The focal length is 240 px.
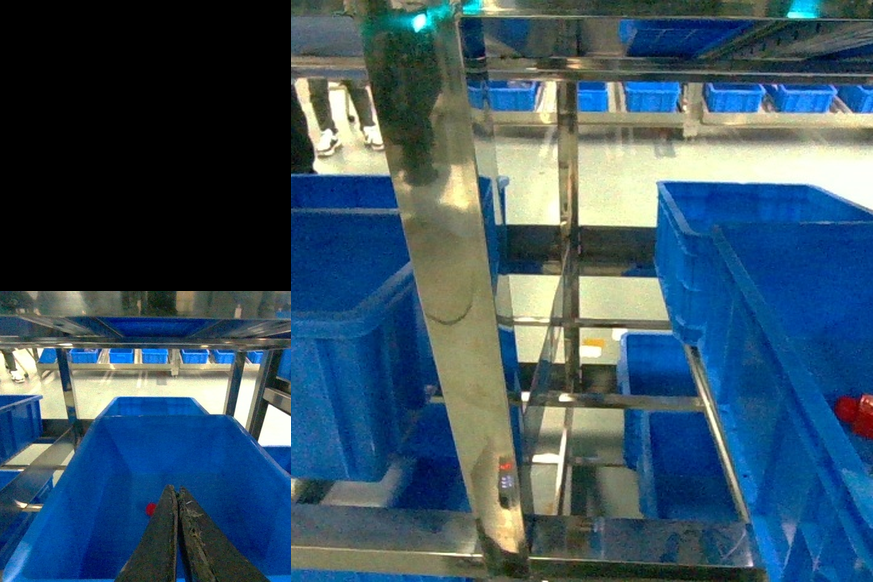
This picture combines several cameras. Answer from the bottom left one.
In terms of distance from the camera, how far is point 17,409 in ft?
2.681

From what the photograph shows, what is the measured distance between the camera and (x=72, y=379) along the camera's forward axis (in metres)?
0.995

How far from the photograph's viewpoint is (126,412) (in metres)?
1.032

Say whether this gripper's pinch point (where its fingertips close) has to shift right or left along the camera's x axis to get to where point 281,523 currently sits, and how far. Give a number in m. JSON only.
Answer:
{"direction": "right", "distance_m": 0.181}

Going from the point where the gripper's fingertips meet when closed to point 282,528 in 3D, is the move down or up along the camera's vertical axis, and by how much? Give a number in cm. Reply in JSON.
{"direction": "down", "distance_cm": 10.5}

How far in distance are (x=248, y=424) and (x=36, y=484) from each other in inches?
31.66

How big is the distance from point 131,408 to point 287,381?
0.590m

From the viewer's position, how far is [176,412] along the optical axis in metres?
1.034

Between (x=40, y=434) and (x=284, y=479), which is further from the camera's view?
(x=40, y=434)

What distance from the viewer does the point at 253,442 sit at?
45.4cm

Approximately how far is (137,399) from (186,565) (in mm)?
974

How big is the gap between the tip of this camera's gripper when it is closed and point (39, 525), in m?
0.220

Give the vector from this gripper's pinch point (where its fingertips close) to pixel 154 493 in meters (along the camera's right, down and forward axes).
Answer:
(0.009, 0.112, 0.477)

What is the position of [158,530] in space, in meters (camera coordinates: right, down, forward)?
(0.004, 0.029, 0.073)

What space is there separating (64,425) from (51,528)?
2.549 feet

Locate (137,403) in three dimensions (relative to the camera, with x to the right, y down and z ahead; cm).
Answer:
(-3.5, -13.8, 103.4)

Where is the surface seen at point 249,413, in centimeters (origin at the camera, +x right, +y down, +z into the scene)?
(43.0, -9.3, 99.4)

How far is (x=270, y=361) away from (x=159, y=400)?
0.440 m

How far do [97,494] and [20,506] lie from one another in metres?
0.212

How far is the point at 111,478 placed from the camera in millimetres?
620

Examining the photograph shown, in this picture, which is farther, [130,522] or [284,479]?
[130,522]

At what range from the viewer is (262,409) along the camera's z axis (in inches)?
37.06

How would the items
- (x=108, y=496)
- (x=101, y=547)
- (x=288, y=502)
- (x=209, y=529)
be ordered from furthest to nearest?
1. (x=108, y=496)
2. (x=101, y=547)
3. (x=288, y=502)
4. (x=209, y=529)

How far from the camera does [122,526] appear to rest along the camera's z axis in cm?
48.7

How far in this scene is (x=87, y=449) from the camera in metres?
0.454

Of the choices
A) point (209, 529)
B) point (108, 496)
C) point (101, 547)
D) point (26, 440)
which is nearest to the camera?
point (209, 529)
